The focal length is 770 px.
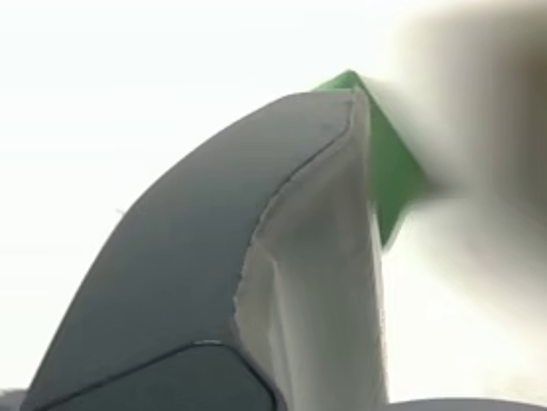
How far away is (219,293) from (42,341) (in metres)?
0.294

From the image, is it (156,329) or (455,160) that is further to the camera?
(455,160)

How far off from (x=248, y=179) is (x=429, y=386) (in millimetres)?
202

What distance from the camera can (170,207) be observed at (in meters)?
0.096

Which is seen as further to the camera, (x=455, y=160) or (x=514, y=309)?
(x=514, y=309)

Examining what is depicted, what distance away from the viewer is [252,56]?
22.9cm

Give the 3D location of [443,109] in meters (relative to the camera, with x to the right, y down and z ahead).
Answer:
(0.048, -0.027, 0.213)

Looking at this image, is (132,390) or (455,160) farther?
(455,160)

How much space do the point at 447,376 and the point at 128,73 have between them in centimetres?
15.1

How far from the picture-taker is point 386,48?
0.210 m

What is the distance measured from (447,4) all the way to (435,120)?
0.035 meters

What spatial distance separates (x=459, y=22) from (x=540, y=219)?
65 millimetres

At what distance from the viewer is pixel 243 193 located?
95 millimetres

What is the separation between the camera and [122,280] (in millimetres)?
87

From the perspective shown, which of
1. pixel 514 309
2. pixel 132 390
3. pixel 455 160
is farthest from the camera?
pixel 514 309

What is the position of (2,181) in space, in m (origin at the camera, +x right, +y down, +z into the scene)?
(-0.102, -0.009, 0.306)

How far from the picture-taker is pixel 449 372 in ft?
0.885

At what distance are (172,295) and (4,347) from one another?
12.27 inches

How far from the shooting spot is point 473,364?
26.3 centimetres

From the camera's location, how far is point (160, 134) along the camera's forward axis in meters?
0.260

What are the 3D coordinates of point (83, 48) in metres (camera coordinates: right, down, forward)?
(-0.060, -0.051, 0.253)

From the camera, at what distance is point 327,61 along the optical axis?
0.220 meters

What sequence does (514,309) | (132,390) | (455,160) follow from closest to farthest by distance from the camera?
(132,390) → (455,160) → (514,309)
